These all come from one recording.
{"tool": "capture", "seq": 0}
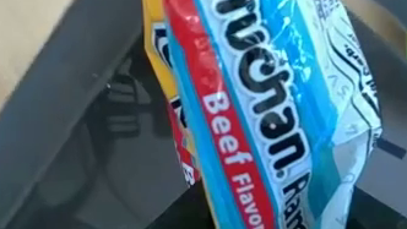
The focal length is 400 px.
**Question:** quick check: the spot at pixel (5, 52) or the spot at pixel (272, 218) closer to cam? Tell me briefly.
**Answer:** the spot at pixel (272, 218)

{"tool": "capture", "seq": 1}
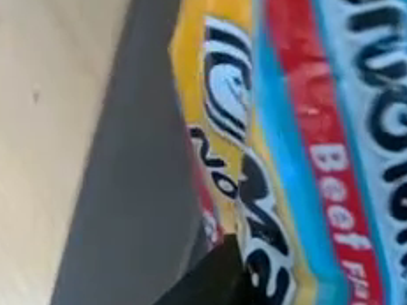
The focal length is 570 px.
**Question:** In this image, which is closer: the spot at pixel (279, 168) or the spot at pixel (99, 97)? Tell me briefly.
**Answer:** That would be the spot at pixel (279, 168).

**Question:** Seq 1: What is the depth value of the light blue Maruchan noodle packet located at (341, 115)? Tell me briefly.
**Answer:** That's 0.07 m.

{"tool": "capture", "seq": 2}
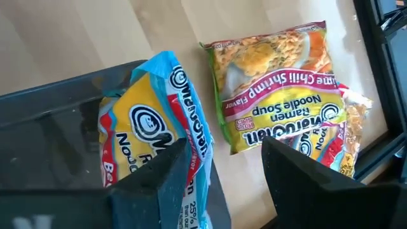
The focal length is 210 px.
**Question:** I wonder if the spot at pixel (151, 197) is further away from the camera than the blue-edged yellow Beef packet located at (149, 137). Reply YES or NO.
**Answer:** NO

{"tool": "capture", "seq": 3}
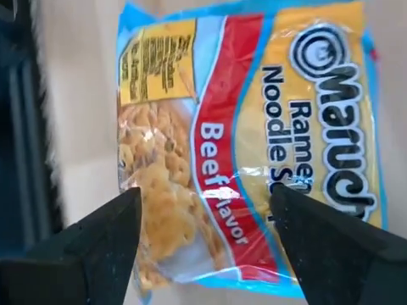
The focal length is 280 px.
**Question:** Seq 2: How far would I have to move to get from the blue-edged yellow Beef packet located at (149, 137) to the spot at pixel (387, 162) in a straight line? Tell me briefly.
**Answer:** Roughly 0.35 m.

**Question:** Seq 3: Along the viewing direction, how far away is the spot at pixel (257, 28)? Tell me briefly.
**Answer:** Approximately 0.10 m.

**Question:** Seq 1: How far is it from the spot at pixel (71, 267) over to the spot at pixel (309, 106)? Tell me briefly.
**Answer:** ~0.17 m

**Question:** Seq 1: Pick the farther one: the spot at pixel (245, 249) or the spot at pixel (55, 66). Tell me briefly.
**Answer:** The spot at pixel (55, 66) is deeper.

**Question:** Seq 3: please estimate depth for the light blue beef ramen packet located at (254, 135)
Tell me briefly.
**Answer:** 0.10 m from the camera.

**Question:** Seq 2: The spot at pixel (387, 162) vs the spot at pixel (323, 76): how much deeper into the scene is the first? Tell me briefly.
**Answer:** Approximately 0.09 m.

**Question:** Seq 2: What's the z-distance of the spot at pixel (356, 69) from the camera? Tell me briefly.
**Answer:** Looks like 0.29 m.

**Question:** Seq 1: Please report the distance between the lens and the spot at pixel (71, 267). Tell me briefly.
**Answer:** The spot at pixel (71, 267) sits about 0.21 m away.

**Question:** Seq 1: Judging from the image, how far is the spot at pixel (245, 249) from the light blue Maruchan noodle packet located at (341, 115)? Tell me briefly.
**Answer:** Looks like 0.02 m.

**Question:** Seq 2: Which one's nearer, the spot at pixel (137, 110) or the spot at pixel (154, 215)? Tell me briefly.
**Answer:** The spot at pixel (154, 215), I think.

